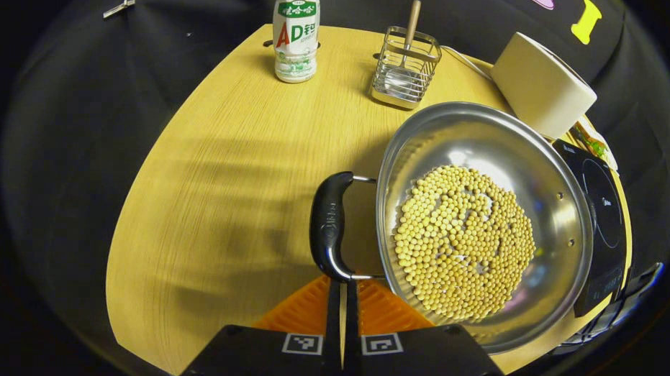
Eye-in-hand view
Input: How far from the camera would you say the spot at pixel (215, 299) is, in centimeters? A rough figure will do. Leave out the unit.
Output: 15
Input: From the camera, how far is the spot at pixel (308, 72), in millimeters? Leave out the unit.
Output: 280
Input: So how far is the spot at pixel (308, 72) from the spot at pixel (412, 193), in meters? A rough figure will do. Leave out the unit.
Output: 0.23
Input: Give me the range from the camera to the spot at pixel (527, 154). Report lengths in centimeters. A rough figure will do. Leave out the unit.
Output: 21
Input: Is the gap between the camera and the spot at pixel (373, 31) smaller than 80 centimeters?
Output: Yes
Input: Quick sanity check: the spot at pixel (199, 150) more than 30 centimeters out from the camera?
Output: No
